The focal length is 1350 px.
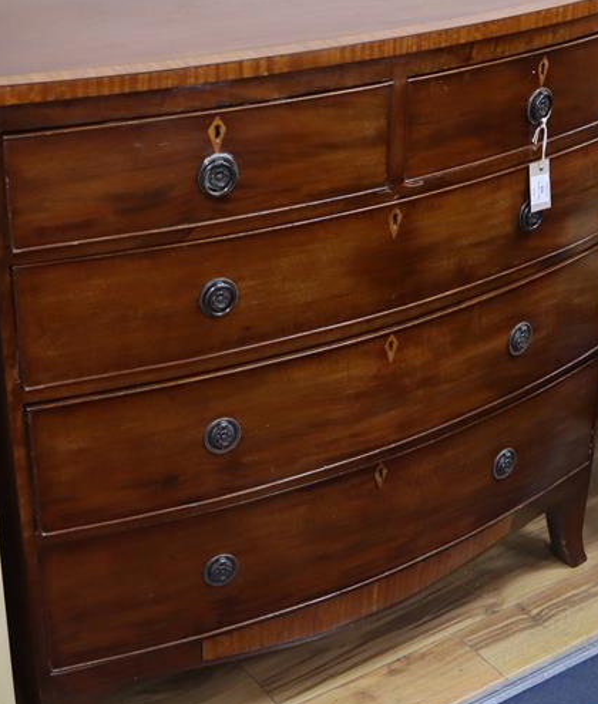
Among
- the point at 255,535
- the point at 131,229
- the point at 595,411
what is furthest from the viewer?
the point at 595,411

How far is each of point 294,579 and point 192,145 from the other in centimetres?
75

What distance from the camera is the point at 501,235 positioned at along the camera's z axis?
81.8 inches

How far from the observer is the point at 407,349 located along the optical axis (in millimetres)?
2043

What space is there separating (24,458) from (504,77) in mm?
870

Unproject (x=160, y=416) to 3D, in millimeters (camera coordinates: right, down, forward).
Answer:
(-193, 89, 1878)

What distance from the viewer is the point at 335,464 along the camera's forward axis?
6.74 feet

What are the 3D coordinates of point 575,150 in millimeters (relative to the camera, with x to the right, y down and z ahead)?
(439, -321, 2125)

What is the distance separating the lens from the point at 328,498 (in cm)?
208

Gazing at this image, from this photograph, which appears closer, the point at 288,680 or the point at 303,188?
the point at 303,188

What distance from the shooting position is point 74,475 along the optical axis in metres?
1.87

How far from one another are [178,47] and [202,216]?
22cm

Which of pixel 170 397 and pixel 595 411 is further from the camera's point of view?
pixel 595 411

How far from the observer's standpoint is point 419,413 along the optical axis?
2112 mm

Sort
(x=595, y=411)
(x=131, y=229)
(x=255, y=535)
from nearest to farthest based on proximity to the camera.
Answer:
(x=131, y=229), (x=255, y=535), (x=595, y=411)

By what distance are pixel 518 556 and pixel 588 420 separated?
1.20 feet

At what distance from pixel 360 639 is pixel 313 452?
59cm

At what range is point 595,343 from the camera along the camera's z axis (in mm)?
2393

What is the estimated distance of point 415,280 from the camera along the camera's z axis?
6.55 feet

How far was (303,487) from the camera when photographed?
204cm

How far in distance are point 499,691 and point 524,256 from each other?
0.77m

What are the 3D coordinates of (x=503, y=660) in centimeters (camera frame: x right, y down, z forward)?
(36, 55, 241)

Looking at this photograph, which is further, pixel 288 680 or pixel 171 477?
pixel 288 680
